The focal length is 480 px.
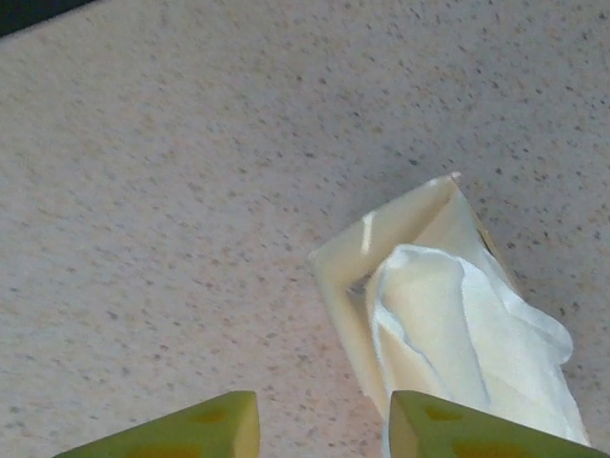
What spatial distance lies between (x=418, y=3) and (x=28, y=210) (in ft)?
0.892

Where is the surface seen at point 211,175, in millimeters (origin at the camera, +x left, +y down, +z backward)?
(55, -32, -281)

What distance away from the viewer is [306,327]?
0.248m

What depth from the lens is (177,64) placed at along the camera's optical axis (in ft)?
1.001

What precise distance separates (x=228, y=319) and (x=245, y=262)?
3.2 cm

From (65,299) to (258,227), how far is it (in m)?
0.124

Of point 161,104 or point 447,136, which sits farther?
point 161,104

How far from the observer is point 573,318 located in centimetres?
22.2

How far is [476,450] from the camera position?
0.069 meters

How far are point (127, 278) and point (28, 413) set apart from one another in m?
0.095

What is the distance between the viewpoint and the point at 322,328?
246 mm

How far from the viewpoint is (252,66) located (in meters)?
0.293

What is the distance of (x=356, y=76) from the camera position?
27.7cm

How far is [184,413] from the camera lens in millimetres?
79

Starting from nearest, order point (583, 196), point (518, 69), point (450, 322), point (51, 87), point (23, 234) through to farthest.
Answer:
point (450, 322)
point (583, 196)
point (518, 69)
point (23, 234)
point (51, 87)

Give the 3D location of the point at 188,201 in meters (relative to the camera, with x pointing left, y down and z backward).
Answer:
(0.068, -0.016, -0.280)

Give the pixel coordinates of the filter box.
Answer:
(345,276)
